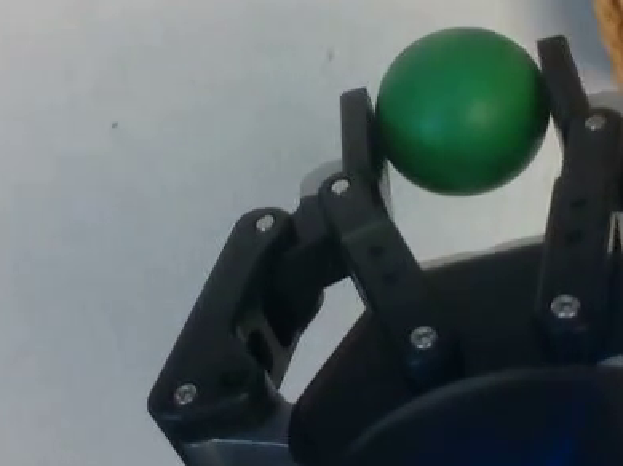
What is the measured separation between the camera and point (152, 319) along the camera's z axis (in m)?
0.550

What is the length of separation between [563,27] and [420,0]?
0.209 ft

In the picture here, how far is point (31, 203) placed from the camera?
0.512 m

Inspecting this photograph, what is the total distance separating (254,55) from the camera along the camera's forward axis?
1.475 ft

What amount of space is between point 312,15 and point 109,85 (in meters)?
0.105

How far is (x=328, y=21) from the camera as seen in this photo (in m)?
0.436

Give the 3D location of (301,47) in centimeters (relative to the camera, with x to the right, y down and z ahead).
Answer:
(-0.5, -8.5, 44.5)

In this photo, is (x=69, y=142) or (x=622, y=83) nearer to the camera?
(x=622, y=83)

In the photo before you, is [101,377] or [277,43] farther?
[101,377]

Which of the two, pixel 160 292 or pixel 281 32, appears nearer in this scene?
pixel 281 32

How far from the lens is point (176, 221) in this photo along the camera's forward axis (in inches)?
20.04

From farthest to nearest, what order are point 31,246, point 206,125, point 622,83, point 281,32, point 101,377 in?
point 101,377, point 31,246, point 206,125, point 281,32, point 622,83

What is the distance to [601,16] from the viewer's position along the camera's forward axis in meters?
0.359

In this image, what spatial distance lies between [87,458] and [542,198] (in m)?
0.337

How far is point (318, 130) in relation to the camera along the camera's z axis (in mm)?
468

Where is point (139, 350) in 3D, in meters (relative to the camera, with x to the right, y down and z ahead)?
(-0.099, 0.068, 0.565)

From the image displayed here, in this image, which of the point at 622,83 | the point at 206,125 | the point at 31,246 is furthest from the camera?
the point at 31,246

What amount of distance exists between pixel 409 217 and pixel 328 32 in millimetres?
107

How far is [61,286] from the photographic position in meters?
0.543

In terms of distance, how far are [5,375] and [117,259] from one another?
12.1cm

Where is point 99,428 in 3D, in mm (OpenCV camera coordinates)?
(-131, 121, 607)

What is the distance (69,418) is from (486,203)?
0.969 ft

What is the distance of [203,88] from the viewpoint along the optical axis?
46.3 centimetres
